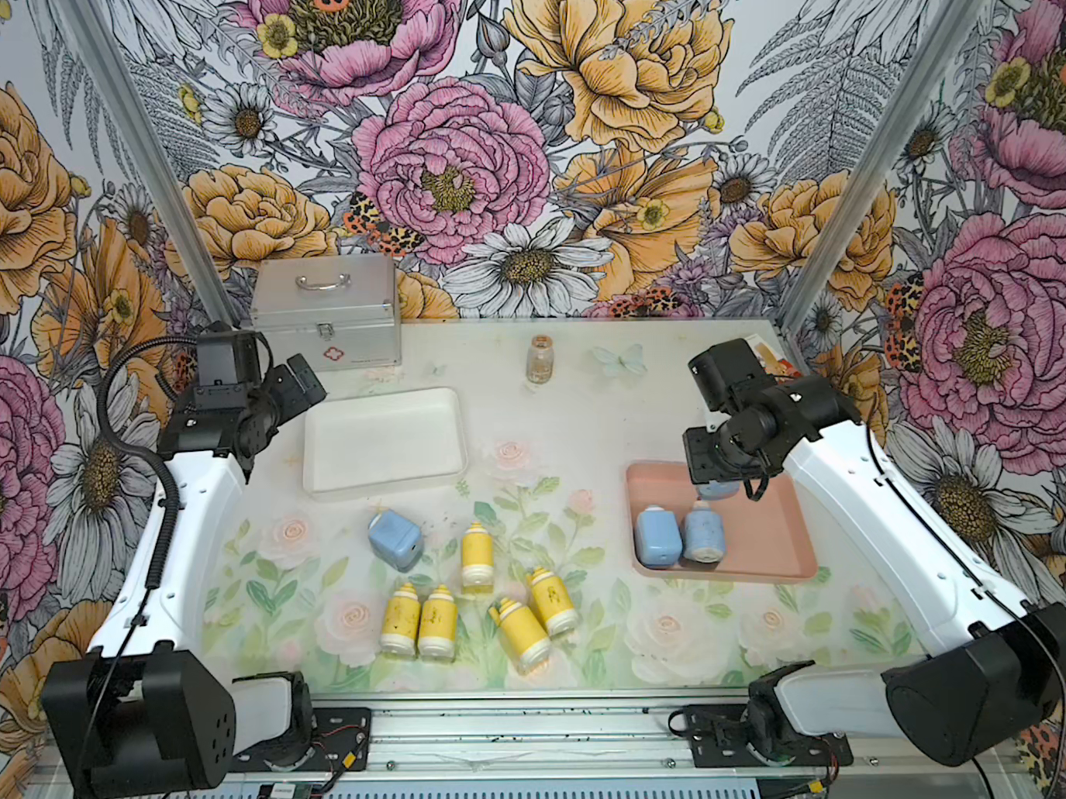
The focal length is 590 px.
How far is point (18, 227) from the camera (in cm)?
71.1
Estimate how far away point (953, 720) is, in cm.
41.5
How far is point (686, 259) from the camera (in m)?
1.162
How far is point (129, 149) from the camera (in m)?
0.932
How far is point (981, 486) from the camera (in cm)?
80.2
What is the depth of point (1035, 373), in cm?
71.9
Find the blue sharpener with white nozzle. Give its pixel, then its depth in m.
(705, 535), 0.849 m
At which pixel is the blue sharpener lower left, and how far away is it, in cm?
(396, 539), 85.3 cm
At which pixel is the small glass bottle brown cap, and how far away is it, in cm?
(539, 364), 112.3 cm
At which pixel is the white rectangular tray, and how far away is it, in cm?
(357, 445), 103.7 cm
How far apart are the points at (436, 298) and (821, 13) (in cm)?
79.0
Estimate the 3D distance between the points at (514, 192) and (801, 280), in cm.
61.7
